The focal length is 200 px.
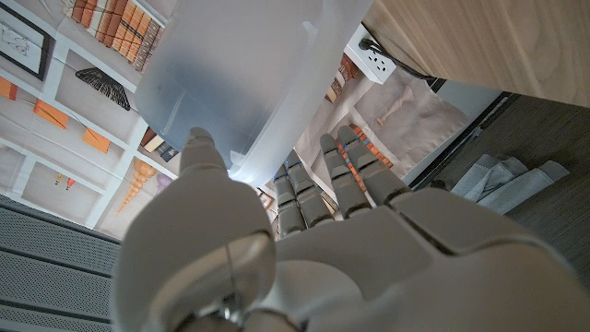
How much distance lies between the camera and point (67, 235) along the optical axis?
1.155m

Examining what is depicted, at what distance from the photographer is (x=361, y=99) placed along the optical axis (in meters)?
0.559

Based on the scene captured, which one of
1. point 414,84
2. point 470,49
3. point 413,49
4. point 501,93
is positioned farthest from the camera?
point 501,93

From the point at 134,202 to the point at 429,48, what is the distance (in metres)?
0.774

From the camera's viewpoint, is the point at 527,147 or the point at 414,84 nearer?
the point at 414,84

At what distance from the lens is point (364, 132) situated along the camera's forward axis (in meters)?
0.587

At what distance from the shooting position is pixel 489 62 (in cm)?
25.3

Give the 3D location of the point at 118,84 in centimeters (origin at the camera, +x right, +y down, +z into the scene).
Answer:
(-39.0, -18.0, 46.5)

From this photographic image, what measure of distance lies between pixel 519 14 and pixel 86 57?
0.694 m

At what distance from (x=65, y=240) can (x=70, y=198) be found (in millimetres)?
886

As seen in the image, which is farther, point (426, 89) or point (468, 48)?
point (426, 89)

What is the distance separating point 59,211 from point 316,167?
748 mm

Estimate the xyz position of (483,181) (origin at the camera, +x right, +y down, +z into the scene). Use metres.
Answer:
(1.145, 0.056, 1.216)

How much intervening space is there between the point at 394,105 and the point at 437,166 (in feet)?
4.433

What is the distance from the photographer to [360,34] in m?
0.421

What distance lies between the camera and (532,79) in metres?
0.230

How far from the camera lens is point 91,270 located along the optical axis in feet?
3.642

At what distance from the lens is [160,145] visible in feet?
1.750

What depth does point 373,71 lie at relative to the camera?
0.466 meters

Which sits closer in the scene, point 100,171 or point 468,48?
point 468,48

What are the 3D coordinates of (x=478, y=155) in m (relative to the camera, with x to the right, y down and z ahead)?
(1.272, -0.097, 1.384)

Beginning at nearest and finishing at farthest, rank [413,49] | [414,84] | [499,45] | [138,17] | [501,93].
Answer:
1. [499,45]
2. [413,49]
3. [138,17]
4. [414,84]
5. [501,93]

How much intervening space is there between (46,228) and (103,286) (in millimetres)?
440
